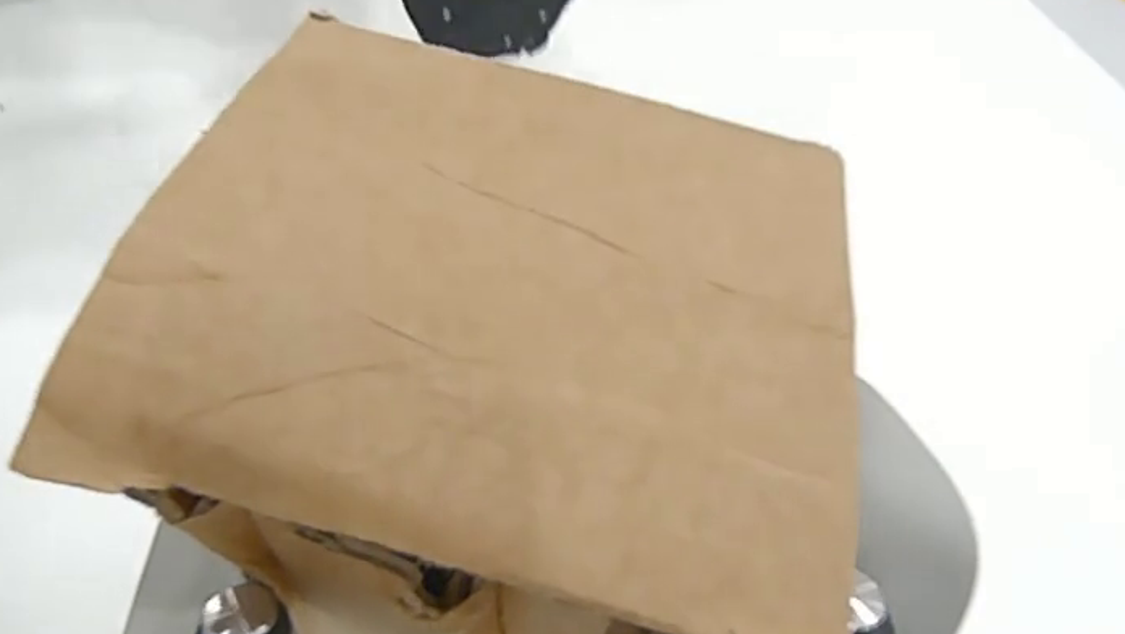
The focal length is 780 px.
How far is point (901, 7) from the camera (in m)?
0.398
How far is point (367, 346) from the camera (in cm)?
8.0
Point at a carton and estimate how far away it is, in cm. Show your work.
Pixel: (492, 348)
Edges: (130, 229), (856, 526)
Span in the image = sqrt((856 - 130)**2 + (526 - 229)**2) = 784 px
Actual span ~ 8.3 cm
Distance = focal length * actual span / span in the image = 780 * 8.3 / 784 = 8.3 cm
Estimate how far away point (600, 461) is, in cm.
7.6
